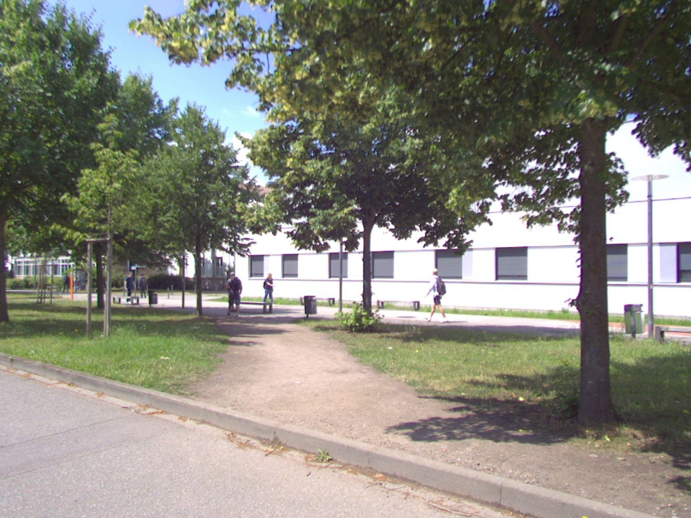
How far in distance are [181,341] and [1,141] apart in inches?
236

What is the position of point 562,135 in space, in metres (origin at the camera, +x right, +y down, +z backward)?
(2.46, -1.36, -6.32)

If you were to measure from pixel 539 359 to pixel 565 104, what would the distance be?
667 cm

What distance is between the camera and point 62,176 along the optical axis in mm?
12143

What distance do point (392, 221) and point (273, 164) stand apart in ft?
11.6

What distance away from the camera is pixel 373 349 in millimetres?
10332

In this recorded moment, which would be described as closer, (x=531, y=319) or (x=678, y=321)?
(x=678, y=321)

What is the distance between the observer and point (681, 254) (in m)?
21.1

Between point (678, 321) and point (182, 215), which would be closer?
point (182, 215)

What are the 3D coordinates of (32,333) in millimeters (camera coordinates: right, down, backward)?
(-7093, 1635, -12130)

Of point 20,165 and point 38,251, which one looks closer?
point 20,165

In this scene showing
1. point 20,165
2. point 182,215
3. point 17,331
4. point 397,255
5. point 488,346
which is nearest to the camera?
point 488,346

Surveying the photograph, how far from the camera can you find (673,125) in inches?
250

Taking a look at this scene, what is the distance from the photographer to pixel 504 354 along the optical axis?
392 inches

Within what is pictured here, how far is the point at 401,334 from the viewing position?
13.1 m

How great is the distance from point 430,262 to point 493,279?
3.40 metres

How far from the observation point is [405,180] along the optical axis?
44.4 feet

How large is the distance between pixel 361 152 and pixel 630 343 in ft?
22.7

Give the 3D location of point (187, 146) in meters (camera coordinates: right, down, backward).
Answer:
(-5.43, -3.75, -18.59)

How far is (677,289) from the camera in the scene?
21.0 metres

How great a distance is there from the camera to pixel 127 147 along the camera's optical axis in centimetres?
1333

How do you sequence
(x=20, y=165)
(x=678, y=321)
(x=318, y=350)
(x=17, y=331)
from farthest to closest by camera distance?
(x=678, y=321), (x=20, y=165), (x=17, y=331), (x=318, y=350)

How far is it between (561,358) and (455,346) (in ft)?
7.02
